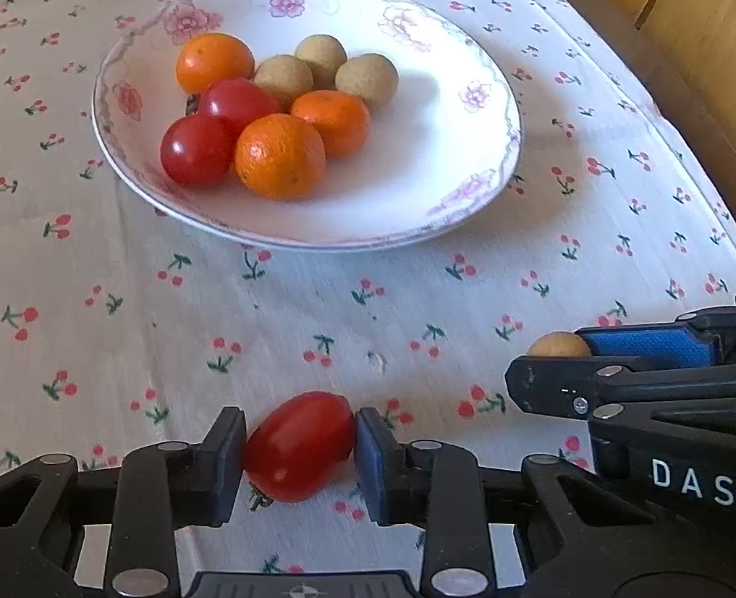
Give the depth of pixel (211, 88) relative to the camera. Roughly is fine. Reply in plain English. The camera depth at pixel (211, 88) is 8 inches.
is the oblong glossy red cherry tomato @ (297, 446) further away than 2.5 inches from cam yes
what's the gap in depth from pixel (677, 386) to the longan @ (557, 346)
Roughly is fine. Reply in plain English. The depth offset of the longan @ (557, 346) relative to pixel (677, 386) is 3 inches.
So how much further back is pixel (119, 399) than pixel (286, 453), then? Roughly is fine. Reply in plain English. The depth gap between pixel (286, 453) and the farther pixel (119, 399) is 1 inch.
Give the 3D distance separating the oblong glossy red cherry tomato @ (297, 446) and the longan @ (557, 346). Roughly is fine. Reply in plain English. Going straight from the oblong glossy red cherry tomato @ (297, 446) to the longan @ (557, 346) covers 4 inches.
Tell me the distance between pixel (353, 195) and pixel (121, 576). Roughly is fine. Reply in plain English. The direct distance between pixel (353, 195) and pixel (121, 576) works out to 7 inches.
camera distance: pixel (192, 430) less than pixel (353, 195)? yes
If I drew a straight line from pixel (211, 88) to pixel (286, 453), how long would it be? Roughly is fine. Reply in plain English. From pixel (211, 88) to pixel (286, 453) it is 6 inches.
